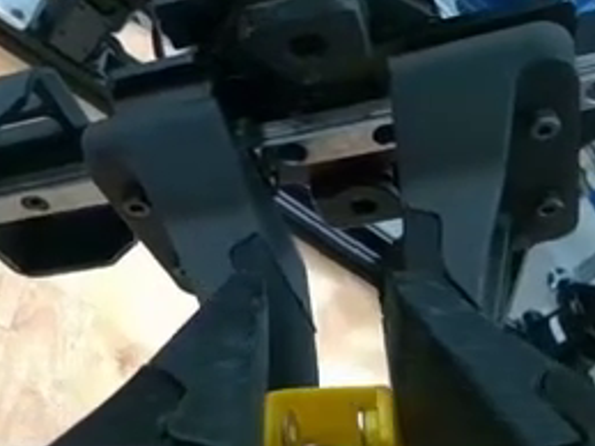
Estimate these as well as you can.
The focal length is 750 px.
Prompt: Between the spot at 230,208 and the spot at 433,286, which is nearer the lens? Answer in a sentence.
Response: Of the spot at 230,208 and the spot at 433,286, the one nearer the lens is the spot at 433,286.

Prompt: Along the viewing direction, how far away is the spot at 547,70? No need to be exact. Answer in a sentence.
Response: In this image, the depth of the spot at 547,70 is roughly 123 mm.

Prompt: At what distance from the camera does the spot at 437,421 appear? No need to be exact. Answer in a sentence.
Response: The camera sees the spot at 437,421 at a depth of 83 mm.

Prompt: Distance from camera: which is greater, the spot at 393,203 or the spot at 58,414? Answer in a sentence.
Response: Depth comparison of the spot at 393,203 and the spot at 58,414: the farther is the spot at 58,414.

